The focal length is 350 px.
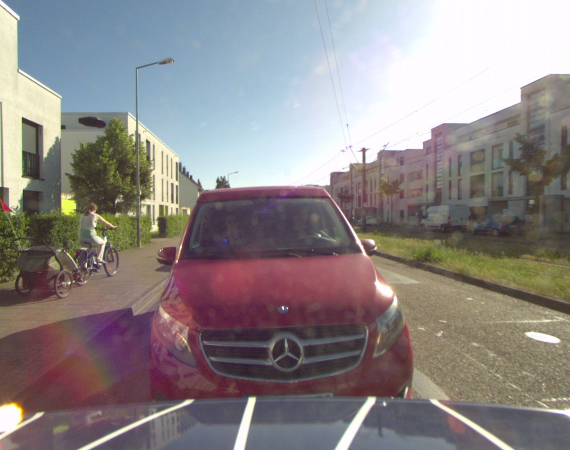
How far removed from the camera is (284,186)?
228 feet

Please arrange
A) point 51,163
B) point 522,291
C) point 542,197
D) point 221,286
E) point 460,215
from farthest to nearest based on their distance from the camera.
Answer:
point 460,215, point 542,197, point 51,163, point 522,291, point 221,286

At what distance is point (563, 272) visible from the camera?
10.7 meters

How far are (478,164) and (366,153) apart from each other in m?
17.9

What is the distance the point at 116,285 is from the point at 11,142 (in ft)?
29.0

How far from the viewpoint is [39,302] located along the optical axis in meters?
5.98

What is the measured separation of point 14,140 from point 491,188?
41037 millimetres

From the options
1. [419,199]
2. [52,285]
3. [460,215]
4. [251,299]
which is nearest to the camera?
[251,299]

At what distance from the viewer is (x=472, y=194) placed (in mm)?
42191

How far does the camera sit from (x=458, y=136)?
154ft

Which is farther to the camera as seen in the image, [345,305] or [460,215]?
[460,215]

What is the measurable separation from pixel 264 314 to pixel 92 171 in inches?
628

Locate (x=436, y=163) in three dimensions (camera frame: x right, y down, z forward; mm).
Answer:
(19935, -8225, 49769)

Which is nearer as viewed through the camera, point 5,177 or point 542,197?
point 5,177

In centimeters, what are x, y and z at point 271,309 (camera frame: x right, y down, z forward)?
(-11, 56, 236)

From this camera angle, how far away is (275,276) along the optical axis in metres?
2.87

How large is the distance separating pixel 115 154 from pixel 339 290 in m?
17.6

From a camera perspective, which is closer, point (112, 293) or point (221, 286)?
point (221, 286)

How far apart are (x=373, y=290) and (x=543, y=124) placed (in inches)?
1576

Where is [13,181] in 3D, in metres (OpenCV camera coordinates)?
(-10.22, -1.62, 12.29)

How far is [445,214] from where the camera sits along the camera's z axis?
32.9m

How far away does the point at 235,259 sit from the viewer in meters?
4.02

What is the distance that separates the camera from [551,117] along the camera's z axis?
104 feet
